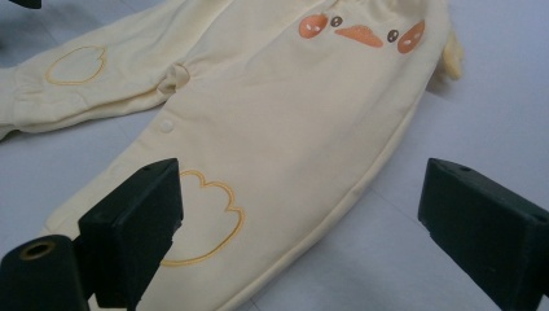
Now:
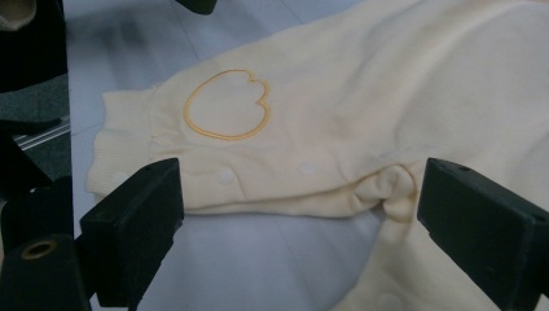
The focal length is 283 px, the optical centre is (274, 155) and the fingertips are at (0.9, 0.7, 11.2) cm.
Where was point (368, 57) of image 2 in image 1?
[172, 21]
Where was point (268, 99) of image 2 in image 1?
[105, 55]
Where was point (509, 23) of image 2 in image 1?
out of view
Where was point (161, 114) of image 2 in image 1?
[24, 75]
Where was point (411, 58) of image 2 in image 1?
[198, 17]
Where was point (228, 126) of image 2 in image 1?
[78, 75]
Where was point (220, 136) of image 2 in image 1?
[73, 83]
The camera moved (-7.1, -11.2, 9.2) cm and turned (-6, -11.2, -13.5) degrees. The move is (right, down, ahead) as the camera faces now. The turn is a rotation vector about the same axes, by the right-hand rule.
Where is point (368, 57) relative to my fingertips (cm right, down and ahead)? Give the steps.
Match in image 1: (172, 21)
Lens distortion: small
Without the rotation = (172, 21) rotated by (6, 11.2, 13.5) degrees = (264, -25)
Parallax in x = 264 − 368 = -104 px
Pixels from centre = 264 − 274 = -10 px
Depth = (focal length × move right − pixels from centre × move ahead) / parallax = (283 × (-7.1) − (-10) × 9.2) / (-104) = (-2009.3 − (-92)) / (-104) = -1917.3 / (-104) = 18.4 cm
Right of the camera = (x − centre x) × depth / focal length = (368 − 274) × 18.4 / 283 = 6.1 cm
Down from the camera = (y − centre y) × depth / focal length = (57 − 155) × 18.4 / 283 = -6.4 cm
From the fingertips = (right, down, depth) − fingertips = (6.1, -6.4, 18.4) − (0.9, 0.7, 11.2) = (5.2, -7.1, 7.2) cm
Between the fingers? no
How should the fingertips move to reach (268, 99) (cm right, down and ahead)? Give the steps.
Match in image 1: (105, 55)
Lens distortion: small
Without the rotation = (105, 55) rotated by (6, 11.2, 13.5) degrees = (196, 1)
Parallax in y = 1 − 99 = -98 px
Pixels from centre = 1 − 155 = -154 px
Depth = (focal length × move down − pixels from centre × move ahead) / parallax = (283 × (-11.2) − (-154) × 9.2) / (-98) = (-3169.6 − (-1416.8)) / (-98) = -1752.8 / (-98) = 17.9 cm
Right of the camera = (x − centre x) × depth / focal length = (268 − 274) × 17.9 / 283 = -0.4 cm
Down from the camera = (y − centre y) × depth / focal length = (99 − 155) × 17.9 / 283 = -3.5 cm
From the fingertips = (right, down, depth) − fingertips = (-0.4, -3.5, 17.9) − (0.9, 0.7, 11.2) = (-1.3, -4.2, 6.7) cm
Between the fingers? no
